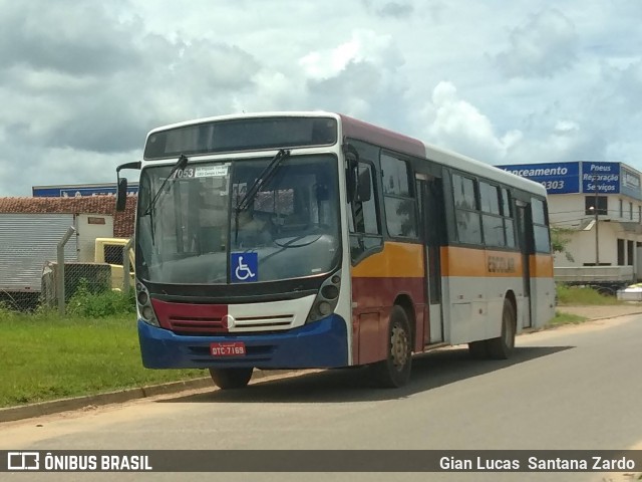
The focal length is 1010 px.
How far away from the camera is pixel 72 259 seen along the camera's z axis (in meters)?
30.1

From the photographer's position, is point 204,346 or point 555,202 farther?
point 555,202

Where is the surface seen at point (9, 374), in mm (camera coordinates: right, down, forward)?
(-3801, 1622, 12281)

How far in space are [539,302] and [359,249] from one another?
918 centimetres

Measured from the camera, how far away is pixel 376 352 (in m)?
12.3

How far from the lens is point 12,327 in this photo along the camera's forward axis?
19.0 m

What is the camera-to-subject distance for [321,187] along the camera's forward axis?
38.3 feet

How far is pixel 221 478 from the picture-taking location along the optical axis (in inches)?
293

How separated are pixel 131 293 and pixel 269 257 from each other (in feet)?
42.4

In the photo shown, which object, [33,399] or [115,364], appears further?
[115,364]

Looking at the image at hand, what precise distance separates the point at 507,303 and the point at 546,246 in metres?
3.41

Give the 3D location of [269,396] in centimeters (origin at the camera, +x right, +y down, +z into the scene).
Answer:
(-65, 196, 1273)

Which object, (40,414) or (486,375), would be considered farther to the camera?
(486,375)

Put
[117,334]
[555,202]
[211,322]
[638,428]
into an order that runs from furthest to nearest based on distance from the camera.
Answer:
[555,202] > [117,334] > [211,322] > [638,428]

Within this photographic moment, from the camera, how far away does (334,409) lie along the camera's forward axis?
11180mm

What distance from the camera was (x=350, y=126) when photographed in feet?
39.9

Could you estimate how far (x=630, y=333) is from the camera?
25.9 meters

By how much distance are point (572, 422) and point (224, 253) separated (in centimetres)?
432

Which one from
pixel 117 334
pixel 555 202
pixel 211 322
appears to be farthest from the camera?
pixel 555 202

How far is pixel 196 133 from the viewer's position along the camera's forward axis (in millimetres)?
12391

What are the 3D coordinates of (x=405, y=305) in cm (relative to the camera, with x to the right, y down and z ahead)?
(113, 86, 1341)

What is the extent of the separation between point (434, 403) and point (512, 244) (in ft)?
24.4

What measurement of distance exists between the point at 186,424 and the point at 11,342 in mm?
6482
